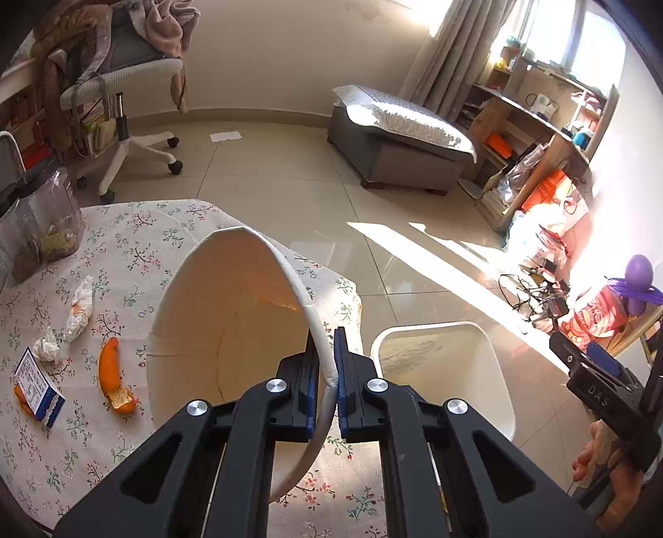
How far away from the viewer does the spot at (x=153, y=208) sit?
roughly 36.9 centimetres
between the spot at (x=250, y=361) and the spot at (x=528, y=267) which is further from camera
the spot at (x=528, y=267)
I need the actual distance from the spot at (x=287, y=222) to the spot at (x=505, y=290), not the on-screen one.
roughly 91.1 centimetres
Work out how far the spot at (x=505, y=290) is from the camera's viewpoint.
roughly 87.6 centimetres
Give me the direct distance from the spot at (x=388, y=98) to the spot at (x=153, y=208).
roughly 114.1 centimetres
Which of the spot at (x=493, y=120) and the spot at (x=388, y=98) is at the greater distance from the camera?
the spot at (x=493, y=120)
Could you tell me how far apart the spot at (x=493, y=120) and the spot at (x=528, y=267) really are?
roughly 100.6 centimetres
What's the camera depth reading for the spot at (x=287, y=222)?
roughly 82.6 centimetres
